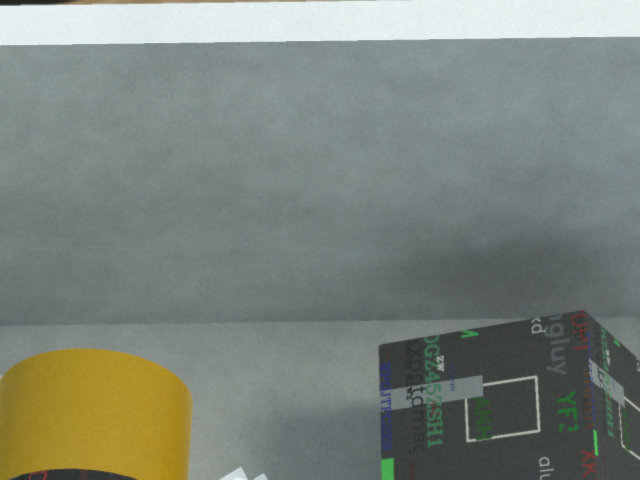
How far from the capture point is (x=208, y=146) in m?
0.56

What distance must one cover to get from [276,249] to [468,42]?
0.502ft

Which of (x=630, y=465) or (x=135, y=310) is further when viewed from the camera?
(x=135, y=310)

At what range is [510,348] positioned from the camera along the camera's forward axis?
60.8 centimetres

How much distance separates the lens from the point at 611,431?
1.977ft

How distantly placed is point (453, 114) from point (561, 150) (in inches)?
1.63

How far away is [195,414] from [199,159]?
5.84 inches

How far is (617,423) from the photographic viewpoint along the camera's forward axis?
2.001 ft

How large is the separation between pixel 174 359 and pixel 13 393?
12.8 cm

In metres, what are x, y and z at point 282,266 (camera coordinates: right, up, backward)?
(-0.013, -0.009, -0.645)

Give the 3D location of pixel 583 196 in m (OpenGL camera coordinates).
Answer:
(0.081, 0.013, -0.593)

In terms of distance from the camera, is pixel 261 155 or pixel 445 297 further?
pixel 445 297

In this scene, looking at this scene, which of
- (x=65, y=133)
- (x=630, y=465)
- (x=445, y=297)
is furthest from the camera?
(x=445, y=297)

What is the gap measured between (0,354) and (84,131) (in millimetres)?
172

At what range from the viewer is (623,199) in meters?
0.60

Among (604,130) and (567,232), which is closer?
(604,130)

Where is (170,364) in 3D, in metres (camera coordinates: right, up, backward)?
(-0.054, -0.045, -0.691)

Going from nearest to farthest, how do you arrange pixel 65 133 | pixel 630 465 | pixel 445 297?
pixel 65 133 < pixel 630 465 < pixel 445 297

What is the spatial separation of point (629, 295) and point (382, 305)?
0.284 feet

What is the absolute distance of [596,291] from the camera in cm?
67.2

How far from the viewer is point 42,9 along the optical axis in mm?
500

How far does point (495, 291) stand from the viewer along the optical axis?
2.200ft

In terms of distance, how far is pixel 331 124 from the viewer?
1.780 ft
